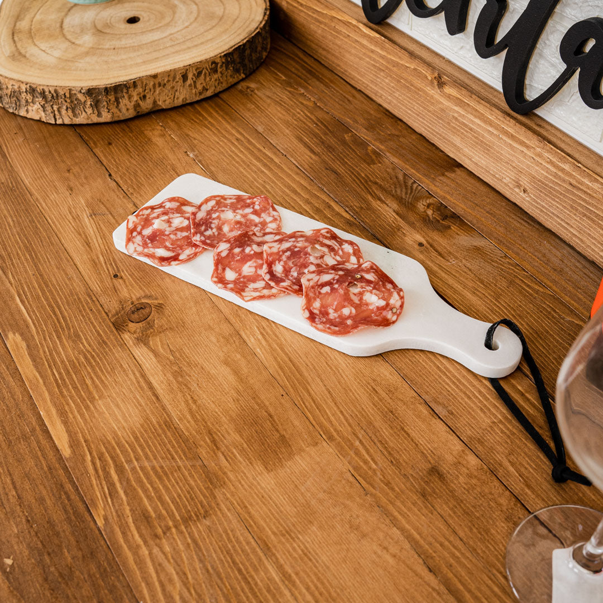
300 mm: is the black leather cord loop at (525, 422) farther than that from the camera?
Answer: yes
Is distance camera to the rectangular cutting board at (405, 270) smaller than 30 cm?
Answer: no
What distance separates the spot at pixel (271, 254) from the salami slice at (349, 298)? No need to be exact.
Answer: Straight line: 7 cm.
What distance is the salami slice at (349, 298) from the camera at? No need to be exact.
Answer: The salami slice at (349, 298) sits about 60 cm away.
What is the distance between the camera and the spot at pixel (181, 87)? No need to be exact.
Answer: 80 cm or so.
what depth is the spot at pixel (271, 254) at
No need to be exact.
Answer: 64 cm or so.
